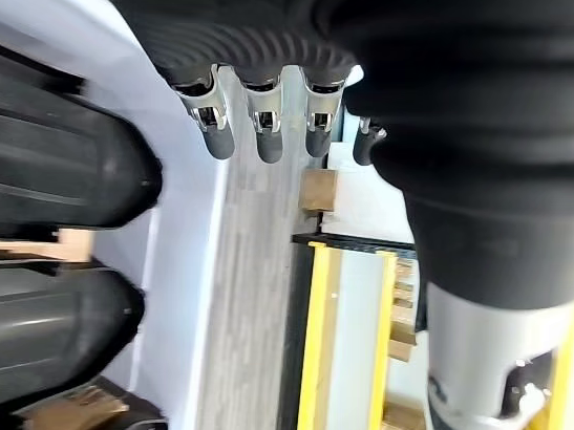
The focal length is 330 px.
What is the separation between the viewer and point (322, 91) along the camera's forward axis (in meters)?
0.139

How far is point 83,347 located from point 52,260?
0.362 ft

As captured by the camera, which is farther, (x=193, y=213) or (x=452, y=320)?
(x=193, y=213)

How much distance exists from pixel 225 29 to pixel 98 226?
326 mm

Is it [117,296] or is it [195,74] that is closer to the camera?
[195,74]

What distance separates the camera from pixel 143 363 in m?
0.394

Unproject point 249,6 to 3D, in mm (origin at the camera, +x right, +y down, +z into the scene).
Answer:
(-8, -42, 67)

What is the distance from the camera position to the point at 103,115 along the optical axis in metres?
0.338

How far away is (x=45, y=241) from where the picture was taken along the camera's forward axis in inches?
10.93

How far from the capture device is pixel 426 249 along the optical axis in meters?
0.063

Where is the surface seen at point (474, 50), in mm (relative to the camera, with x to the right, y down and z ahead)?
(26, -23, 46)

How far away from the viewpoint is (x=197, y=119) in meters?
0.142

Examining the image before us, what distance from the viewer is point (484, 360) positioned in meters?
0.059

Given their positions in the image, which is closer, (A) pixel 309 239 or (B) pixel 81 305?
(B) pixel 81 305

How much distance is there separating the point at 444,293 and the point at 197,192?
0.368 metres

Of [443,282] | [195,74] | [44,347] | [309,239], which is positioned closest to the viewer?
[443,282]

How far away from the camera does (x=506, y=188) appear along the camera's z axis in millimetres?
49

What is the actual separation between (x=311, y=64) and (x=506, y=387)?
3.30 inches

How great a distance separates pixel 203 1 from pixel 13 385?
0.368 meters

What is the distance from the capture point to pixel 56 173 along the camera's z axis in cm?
30.6

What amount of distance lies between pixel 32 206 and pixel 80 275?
0.266 feet

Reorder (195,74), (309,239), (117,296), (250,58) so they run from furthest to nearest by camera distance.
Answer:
(309,239), (117,296), (195,74), (250,58)

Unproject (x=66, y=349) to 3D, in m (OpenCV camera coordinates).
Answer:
(-0.221, 0.136, 0.327)
